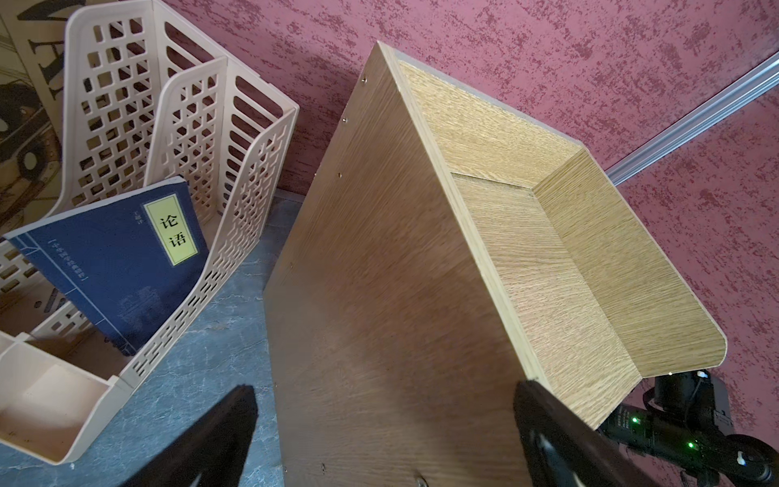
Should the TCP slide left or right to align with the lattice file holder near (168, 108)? left
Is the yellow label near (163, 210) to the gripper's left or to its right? left
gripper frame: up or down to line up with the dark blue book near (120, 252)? down
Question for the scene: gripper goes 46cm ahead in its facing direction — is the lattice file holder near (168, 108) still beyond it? nope
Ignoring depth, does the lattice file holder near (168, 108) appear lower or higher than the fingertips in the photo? higher
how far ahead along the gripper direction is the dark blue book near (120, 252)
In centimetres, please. 18.7cm
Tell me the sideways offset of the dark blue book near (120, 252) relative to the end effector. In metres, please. left 0.277m
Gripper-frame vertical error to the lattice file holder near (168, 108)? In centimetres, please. up 7.7cm
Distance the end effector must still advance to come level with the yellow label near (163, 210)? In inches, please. 8.7in
